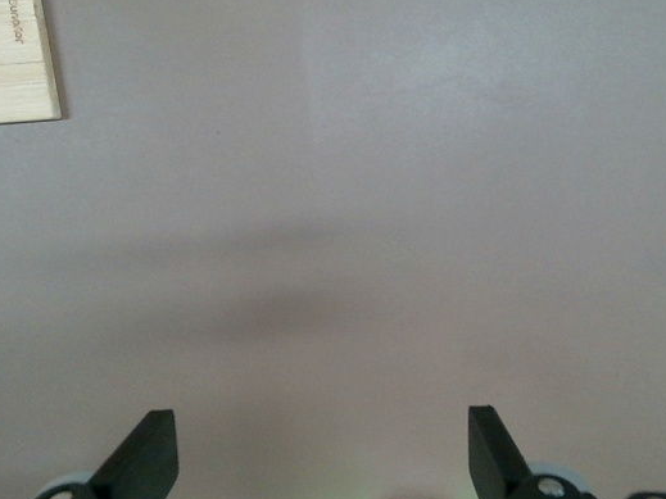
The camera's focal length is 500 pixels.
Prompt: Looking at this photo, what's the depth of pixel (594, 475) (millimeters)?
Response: 655

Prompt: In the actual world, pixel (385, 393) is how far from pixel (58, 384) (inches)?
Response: 17.0

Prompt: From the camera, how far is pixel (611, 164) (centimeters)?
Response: 56.5

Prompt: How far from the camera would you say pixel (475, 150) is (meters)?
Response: 0.574

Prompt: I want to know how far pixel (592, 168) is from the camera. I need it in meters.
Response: 0.568

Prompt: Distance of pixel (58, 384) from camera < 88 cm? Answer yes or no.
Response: Yes.

